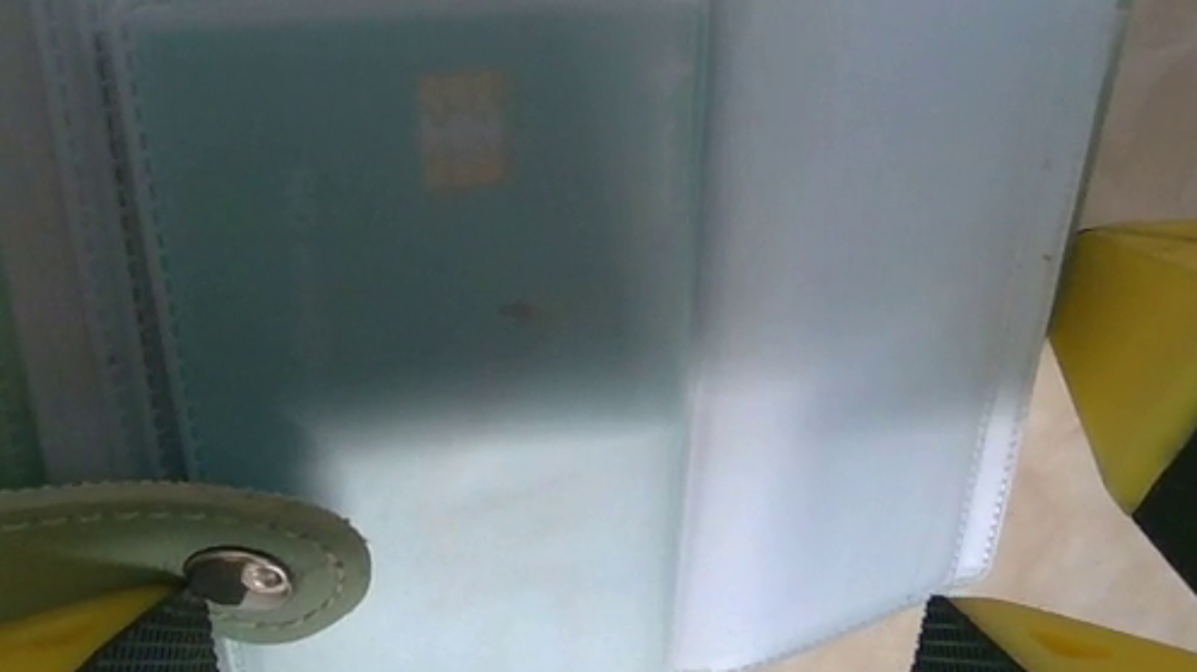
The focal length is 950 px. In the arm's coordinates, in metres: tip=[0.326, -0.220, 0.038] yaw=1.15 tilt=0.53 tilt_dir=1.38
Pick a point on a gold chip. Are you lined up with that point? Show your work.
Gold chip: pixel (463, 133)
Where the gripper would land: (497, 557)
Gap right in the picture ≈ -0.003 m
Gap up in the picture ≈ 0.048 m
Picture right, in the arm's axes = (cos(yaw), sin(yaw)) = (cos(1.15), sin(1.15)) = (0.408, 0.913)
Picture up, in the arm's axes = (-sin(yaw), cos(yaw)) = (-0.913, 0.408)
Move = gap right · picture right + gap up · picture up = -0.003 · (0.408, 0.913) + 0.048 · (-0.913, 0.408) = (-0.045, 0.017) m
Target = tip + move = (0.326, -0.220) + (-0.045, 0.017) = (0.281, -0.203) m
Distance to move = √((-0.045)² + 0.017²) = 0.048 m
Lined up (within 0.02 m)? 0.048 ≥ 0.02, so no
